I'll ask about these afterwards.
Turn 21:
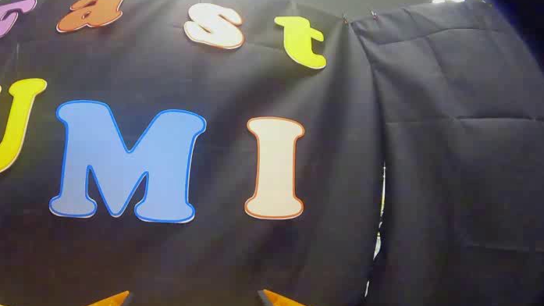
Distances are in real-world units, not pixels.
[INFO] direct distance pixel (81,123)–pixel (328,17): 1.30 metres
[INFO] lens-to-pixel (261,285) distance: 0.62 metres
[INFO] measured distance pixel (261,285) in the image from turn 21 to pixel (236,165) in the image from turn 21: 0.39 metres
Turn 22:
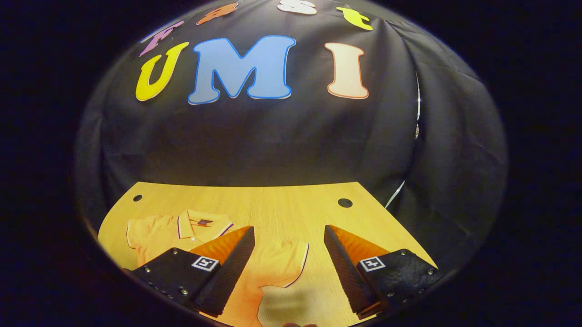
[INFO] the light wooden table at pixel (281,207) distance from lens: 0.44 metres
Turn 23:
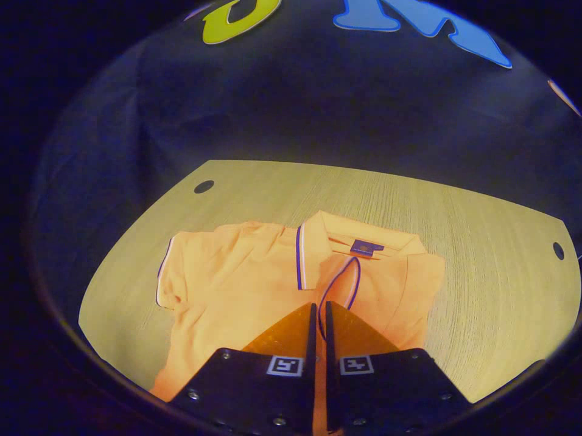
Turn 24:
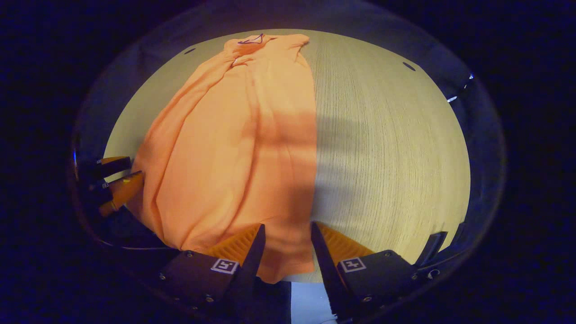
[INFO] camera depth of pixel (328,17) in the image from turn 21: 1.17 metres
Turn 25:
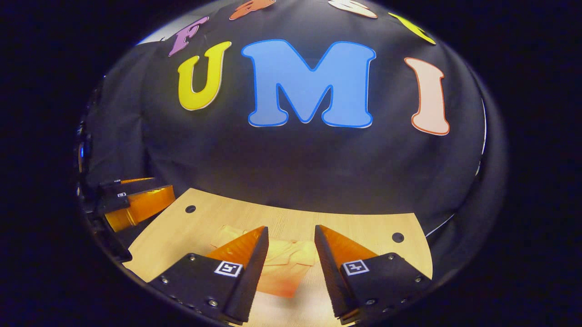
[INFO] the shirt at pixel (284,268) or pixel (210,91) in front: the shirt at pixel (284,268)
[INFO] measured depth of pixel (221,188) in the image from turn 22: 0.53 metres
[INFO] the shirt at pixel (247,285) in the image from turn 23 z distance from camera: 0.22 metres
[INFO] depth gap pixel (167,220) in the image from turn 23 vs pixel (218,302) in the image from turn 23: 0.15 metres
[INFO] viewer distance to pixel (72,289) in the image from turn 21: 0.39 metres
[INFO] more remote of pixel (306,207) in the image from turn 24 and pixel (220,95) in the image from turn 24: pixel (220,95) in the image from turn 24
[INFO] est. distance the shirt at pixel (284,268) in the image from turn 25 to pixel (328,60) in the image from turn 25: 0.70 metres
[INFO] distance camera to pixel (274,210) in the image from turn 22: 0.42 metres
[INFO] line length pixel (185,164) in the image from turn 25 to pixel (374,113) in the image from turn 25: 0.81 metres
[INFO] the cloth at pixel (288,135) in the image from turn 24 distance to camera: 0.15 metres
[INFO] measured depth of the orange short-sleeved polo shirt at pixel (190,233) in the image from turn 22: 0.27 metres
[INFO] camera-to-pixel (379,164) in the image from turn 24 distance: 0.14 metres
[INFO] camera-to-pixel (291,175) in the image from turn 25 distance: 0.52 metres
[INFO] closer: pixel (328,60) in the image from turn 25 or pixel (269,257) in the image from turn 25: pixel (328,60) in the image from turn 25
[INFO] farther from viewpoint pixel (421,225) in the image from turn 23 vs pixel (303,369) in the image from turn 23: pixel (421,225) in the image from turn 23
